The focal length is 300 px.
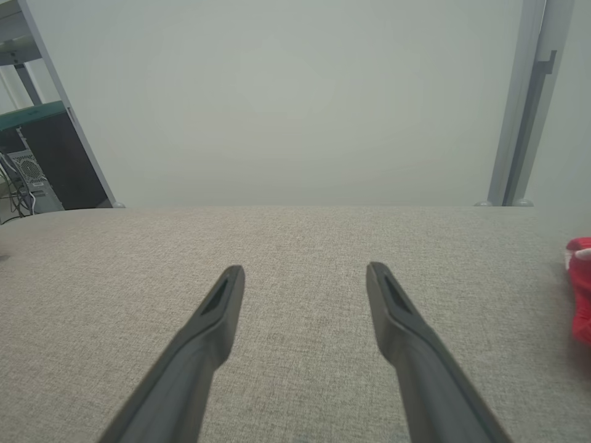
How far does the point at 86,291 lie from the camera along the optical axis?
27.5cm

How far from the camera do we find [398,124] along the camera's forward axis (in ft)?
1.946

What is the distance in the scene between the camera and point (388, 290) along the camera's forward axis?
0.290 ft

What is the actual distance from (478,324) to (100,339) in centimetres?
26.4

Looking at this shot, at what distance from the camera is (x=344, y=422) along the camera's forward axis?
14.3 centimetres

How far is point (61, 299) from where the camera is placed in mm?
268

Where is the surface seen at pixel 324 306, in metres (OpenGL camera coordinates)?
(0.021, -0.062, -0.216)

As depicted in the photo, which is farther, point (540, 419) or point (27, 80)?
point (27, 80)

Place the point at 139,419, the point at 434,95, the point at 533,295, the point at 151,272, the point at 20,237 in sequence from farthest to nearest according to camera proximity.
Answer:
the point at 434,95 → the point at 20,237 → the point at 151,272 → the point at 533,295 → the point at 139,419

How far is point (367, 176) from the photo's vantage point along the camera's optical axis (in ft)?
2.158

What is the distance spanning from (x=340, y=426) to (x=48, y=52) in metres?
0.939

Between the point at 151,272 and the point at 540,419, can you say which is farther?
the point at 151,272

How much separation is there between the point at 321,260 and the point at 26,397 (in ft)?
0.748

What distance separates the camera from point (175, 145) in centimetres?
74.3

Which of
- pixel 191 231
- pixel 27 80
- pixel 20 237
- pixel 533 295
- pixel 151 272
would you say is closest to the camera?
pixel 533 295

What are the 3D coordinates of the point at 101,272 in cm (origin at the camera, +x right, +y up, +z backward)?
(-19.4, -5.1, -30.2)

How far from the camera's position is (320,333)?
0.194 m

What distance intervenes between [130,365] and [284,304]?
11.0 centimetres

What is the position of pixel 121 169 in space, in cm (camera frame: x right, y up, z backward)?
(-46.0, 13.7, -82.1)

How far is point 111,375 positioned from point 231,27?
0.606 meters

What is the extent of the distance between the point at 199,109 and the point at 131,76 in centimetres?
16.5

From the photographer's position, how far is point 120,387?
0.587 ft
